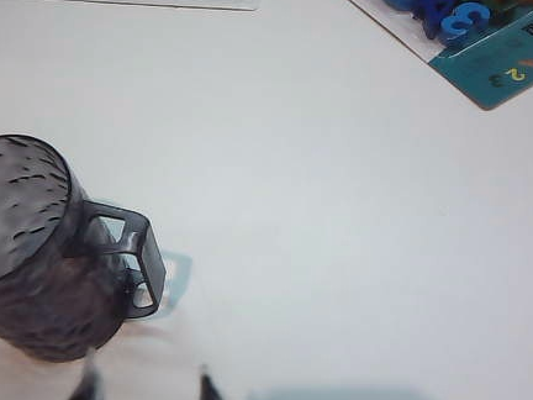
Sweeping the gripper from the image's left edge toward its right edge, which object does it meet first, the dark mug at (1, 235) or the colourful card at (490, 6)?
the dark mug
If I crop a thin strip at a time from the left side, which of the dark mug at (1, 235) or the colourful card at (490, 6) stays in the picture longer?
the colourful card
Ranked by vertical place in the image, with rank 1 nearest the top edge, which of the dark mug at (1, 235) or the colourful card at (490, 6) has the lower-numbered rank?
the colourful card
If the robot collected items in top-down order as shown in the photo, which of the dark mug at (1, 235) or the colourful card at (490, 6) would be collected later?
the dark mug
